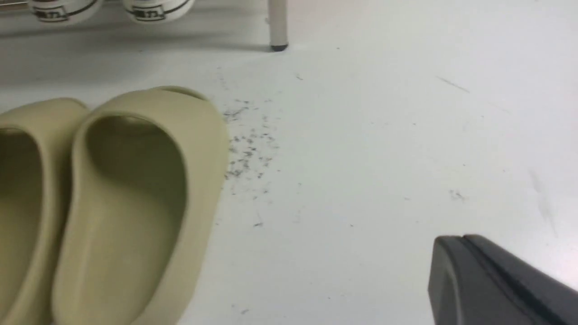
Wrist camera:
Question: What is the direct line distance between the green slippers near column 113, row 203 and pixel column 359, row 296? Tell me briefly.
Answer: My estimate is 196 mm.

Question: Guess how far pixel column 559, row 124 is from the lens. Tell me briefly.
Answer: Roughly 380 mm from the viewpoint.

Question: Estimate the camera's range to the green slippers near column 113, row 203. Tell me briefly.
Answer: 316 mm.

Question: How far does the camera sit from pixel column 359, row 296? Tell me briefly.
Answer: Close to 280 mm.

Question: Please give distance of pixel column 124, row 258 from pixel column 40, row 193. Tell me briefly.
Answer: Roughly 96 mm in a straight line.

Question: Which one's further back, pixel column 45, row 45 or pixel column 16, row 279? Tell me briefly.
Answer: Pixel column 45, row 45 is the farther one.

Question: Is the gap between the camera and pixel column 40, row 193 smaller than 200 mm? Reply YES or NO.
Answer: NO

